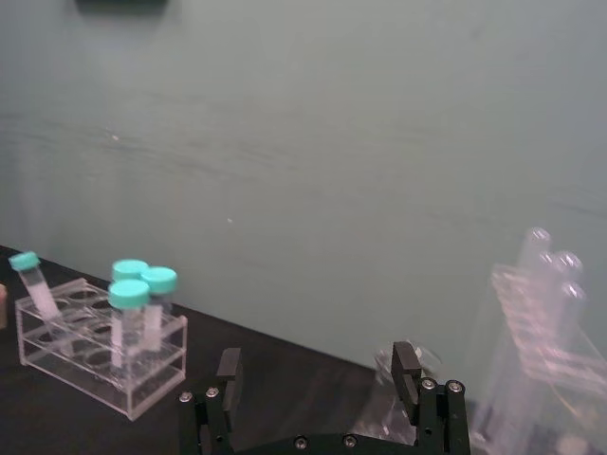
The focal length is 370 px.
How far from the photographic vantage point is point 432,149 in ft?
2.051

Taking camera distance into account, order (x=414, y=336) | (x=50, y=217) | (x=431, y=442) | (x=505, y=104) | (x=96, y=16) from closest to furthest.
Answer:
(x=431, y=442) < (x=505, y=104) < (x=414, y=336) < (x=96, y=16) < (x=50, y=217)

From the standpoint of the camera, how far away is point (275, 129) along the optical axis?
720 mm

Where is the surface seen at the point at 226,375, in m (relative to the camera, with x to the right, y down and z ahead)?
(-0.029, 0.056, 0.141)

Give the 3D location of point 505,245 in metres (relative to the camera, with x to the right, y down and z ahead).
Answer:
(0.341, 0.029, 0.619)

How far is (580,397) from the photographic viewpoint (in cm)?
19.0

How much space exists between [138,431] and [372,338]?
0.514 meters

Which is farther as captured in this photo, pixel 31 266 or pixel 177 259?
pixel 177 259

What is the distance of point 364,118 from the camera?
2.141 ft

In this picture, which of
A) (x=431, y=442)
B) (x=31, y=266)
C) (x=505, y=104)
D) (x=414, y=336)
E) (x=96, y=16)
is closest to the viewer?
(x=431, y=442)

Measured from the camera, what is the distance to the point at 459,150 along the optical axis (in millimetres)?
612

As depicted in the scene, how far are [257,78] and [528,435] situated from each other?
0.676 metres

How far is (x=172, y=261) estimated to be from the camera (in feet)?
2.927

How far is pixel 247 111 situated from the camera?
0.734 metres

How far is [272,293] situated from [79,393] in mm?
479

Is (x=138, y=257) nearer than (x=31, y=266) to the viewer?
No

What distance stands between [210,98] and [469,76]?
1.587 feet

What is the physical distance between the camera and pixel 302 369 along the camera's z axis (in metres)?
0.452

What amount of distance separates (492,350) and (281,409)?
464 mm

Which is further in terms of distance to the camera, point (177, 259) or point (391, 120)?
point (177, 259)

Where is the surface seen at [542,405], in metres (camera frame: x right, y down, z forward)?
(0.131, 0.096, 0.200)

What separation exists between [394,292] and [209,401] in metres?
0.623

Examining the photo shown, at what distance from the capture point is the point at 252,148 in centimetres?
74.9
